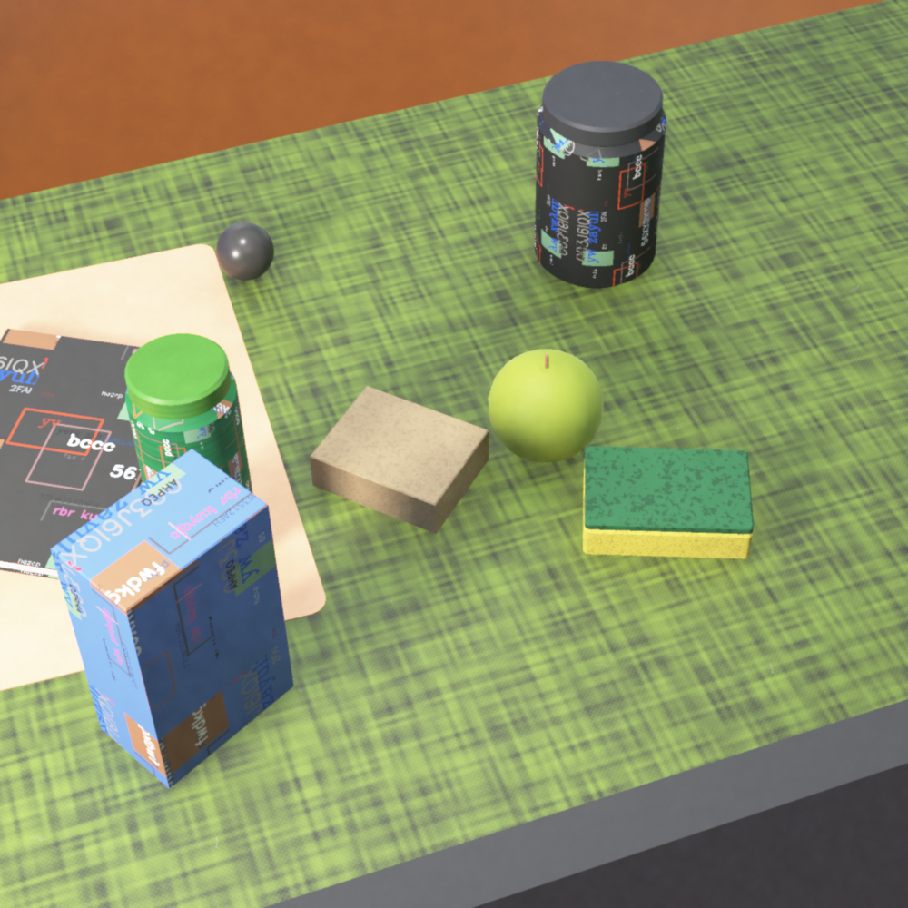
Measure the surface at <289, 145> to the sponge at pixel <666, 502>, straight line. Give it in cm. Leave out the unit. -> 46.4
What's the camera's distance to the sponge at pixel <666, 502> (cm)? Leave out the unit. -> 104.2
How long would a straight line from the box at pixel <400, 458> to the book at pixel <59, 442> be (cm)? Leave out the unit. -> 21.8
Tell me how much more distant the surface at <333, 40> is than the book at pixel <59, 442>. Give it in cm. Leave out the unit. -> 170.5
